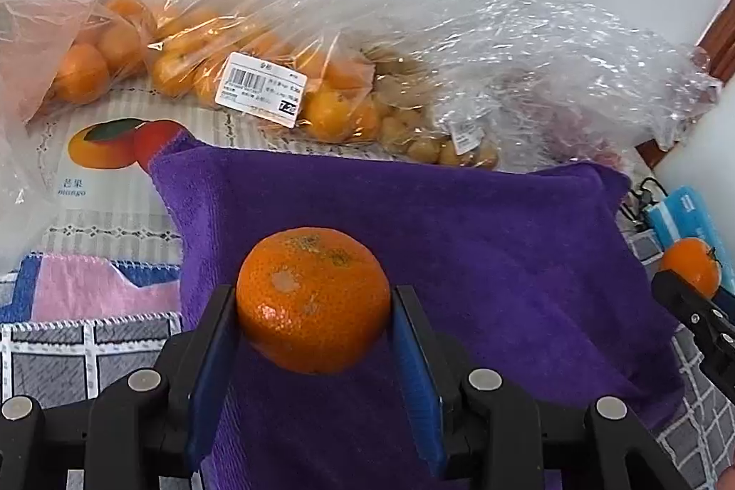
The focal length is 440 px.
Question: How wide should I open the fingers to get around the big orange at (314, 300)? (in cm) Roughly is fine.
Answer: 4 cm.

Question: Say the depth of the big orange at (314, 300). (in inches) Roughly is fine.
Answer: 4 in.

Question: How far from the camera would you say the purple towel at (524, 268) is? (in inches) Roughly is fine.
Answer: 11 in.

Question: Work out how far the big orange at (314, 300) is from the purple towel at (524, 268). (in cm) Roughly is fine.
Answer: 24 cm.

